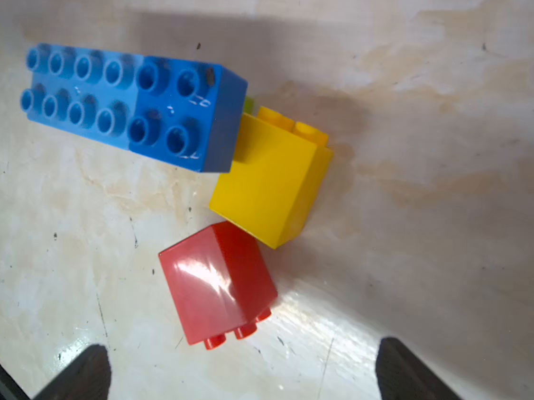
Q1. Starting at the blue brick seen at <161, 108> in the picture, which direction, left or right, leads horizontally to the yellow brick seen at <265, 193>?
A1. Right.

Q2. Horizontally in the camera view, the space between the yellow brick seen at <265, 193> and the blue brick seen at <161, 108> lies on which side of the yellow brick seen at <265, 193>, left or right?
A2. Left.

